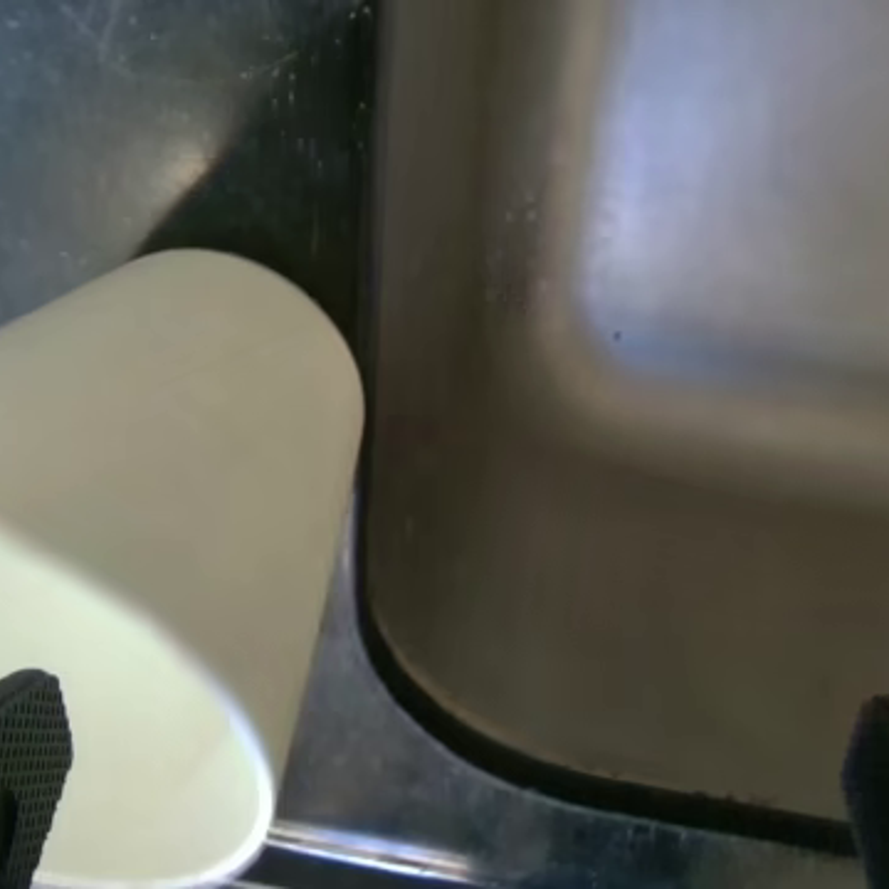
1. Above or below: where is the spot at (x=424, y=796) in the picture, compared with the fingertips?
The spot at (x=424, y=796) appears below the fingertips in the picture.
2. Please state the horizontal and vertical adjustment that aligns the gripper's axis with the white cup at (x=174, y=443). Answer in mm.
It's 36mm left and 28mm up.
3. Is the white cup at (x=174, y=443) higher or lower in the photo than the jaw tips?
The white cup at (x=174, y=443) is higher in the photo.
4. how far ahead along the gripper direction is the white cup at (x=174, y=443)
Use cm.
About 1.4cm along the axis.
